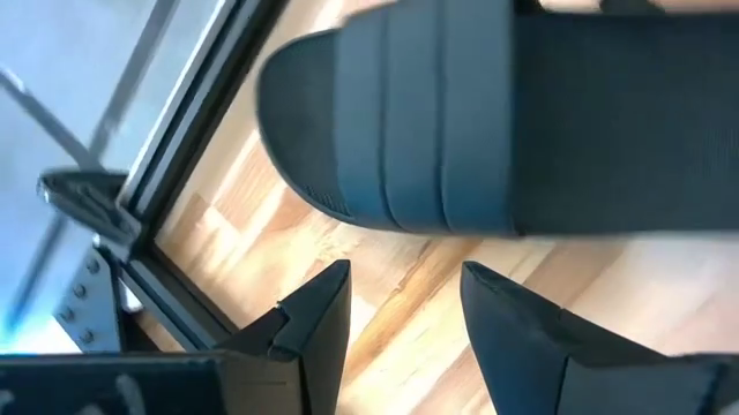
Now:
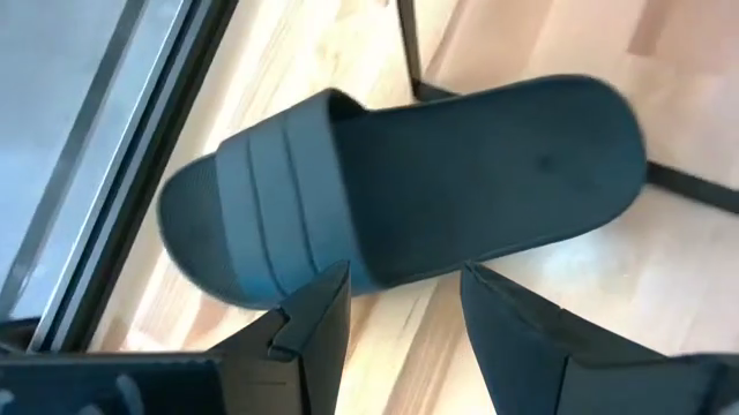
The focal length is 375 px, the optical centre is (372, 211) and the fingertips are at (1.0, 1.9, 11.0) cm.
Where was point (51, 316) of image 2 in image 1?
[138, 179]
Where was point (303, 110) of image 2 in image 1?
out of view
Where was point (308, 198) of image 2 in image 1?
[454, 109]
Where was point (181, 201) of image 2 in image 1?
[286, 81]
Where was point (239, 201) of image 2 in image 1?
[360, 96]
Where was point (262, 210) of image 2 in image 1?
[388, 112]
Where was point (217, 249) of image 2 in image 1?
[320, 146]
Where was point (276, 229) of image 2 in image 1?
[400, 139]
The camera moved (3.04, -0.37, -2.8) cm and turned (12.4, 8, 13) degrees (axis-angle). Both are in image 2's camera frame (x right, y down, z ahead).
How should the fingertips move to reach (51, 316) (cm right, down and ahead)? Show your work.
Same point in image 1: (138, 179)
Lens distortion: small, but there's too little parallax to triangulate reliably
Depth ≈ 22.7 cm
Right of the camera ≈ -19.7 cm
Down from the camera ≈ 6.5 cm
From the fingertips = (right, down, depth) − fingertips = (-19.7, 6.5, 22.7) − (1.0, 1.9, 11.0) = (-20.7, 4.6, 11.7) cm
If I closed now, would that point be between the fingertips? no
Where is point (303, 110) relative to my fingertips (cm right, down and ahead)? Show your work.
Same point in image 1: out of view, so can't triangulate
Depth ≈ 15.9 cm
Right of the camera = (x − centre x) × depth ÷ focal length = (303 − 372) × 15.9 ÷ 375 = -2.9 cm
Down from the camera = (y − centre y) × depth ÷ focal length = (110 − 211) × 15.9 ÷ 375 = -4.3 cm
From the fingertips = (right, down, depth) − fingertips = (-2.9, -4.3, 15.9) − (1.0, 1.9, 11.0) = (-3.9, -6.2, 4.9) cm
If I closed now, would that point be between the fingertips? no
